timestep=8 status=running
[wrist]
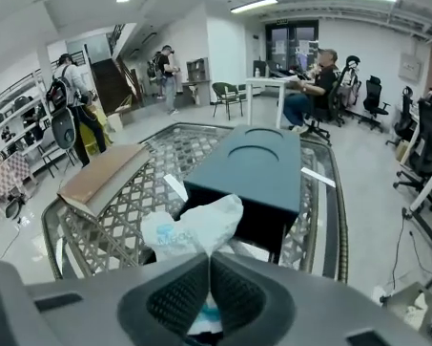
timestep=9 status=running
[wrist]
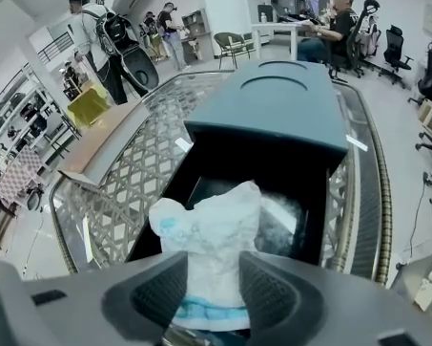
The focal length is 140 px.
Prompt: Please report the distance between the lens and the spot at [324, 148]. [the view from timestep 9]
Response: 0.1 m.

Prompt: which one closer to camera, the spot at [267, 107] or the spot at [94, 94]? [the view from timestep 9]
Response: The spot at [267, 107].

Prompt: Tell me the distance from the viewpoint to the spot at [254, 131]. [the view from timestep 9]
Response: 0.1 m.

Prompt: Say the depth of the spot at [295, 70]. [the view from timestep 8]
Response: 2.3 m.

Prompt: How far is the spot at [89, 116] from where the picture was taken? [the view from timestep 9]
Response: 1.7 m.

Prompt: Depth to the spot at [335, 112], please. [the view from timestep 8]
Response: 1.5 m.

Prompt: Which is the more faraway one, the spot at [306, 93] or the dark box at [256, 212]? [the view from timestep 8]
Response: The spot at [306, 93].

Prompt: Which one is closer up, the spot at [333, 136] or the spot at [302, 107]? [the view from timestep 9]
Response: The spot at [333, 136].

